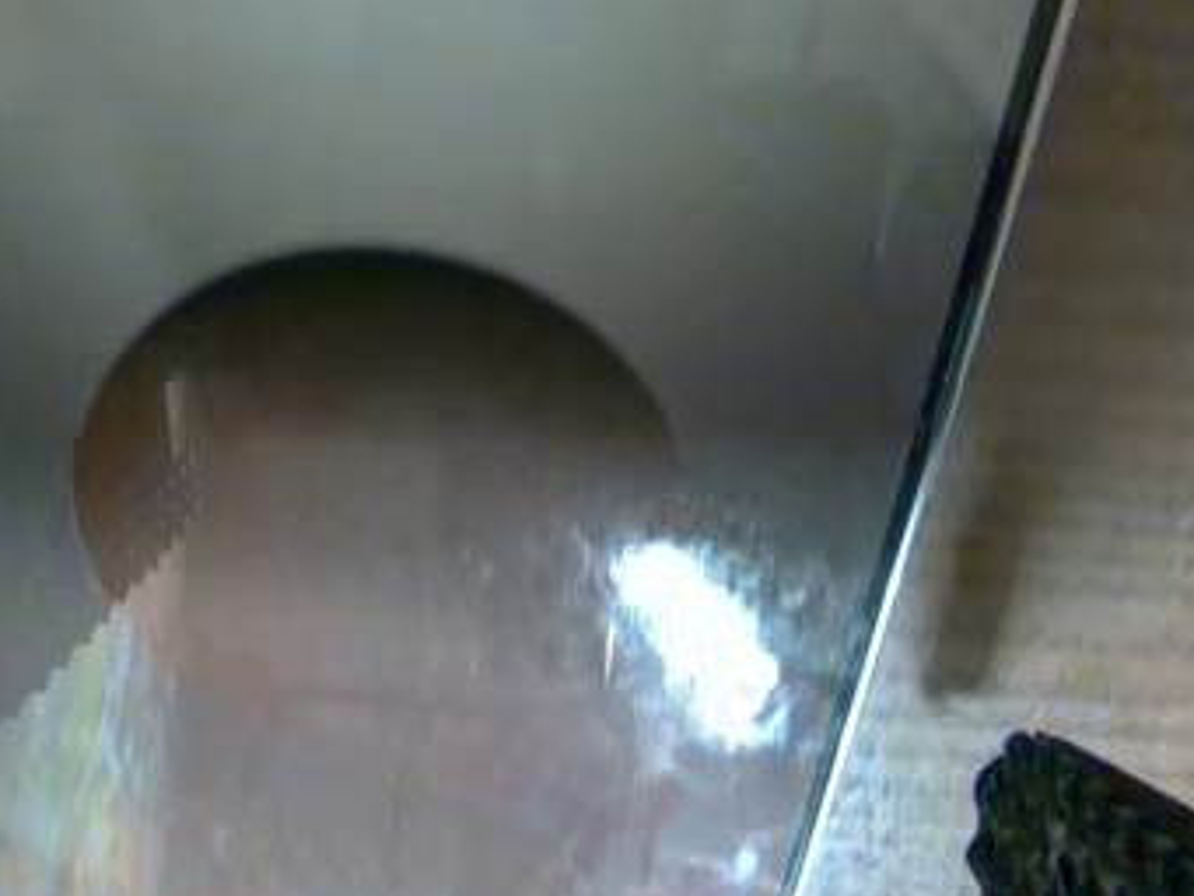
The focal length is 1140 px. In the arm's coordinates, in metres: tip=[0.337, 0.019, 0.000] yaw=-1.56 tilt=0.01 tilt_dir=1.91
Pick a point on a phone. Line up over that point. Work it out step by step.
Phone: pixel (418, 117)
Where the gripper would land: (437, 747)
Offset right in the picture ≈ -0.001 m
Offset up in the picture ≈ 0.056 m
Picture right, in the arm's axes = (cos(yaw), sin(yaw)) = (cos(-1.56), sin(-1.56)) = (0.011, -1.000)
Picture up, in the arm's axes = (-sin(yaw), cos(yaw)) = (1.000, 0.011)
Move = offset right × picture right + offset up × picture up = -0.001 × (0.011, -1.000) + 0.056 × (1.000, 0.011) = (0.056, 0.002) m
Target = tip + move = (0.337, 0.019) + (0.056, 0.002) = (0.393, 0.021) m
Distance to move = √(0.056² + 0.002²) = 0.056 m
Already lined up (within 0.02 m)? 0.056 ≥ 0.02, so no
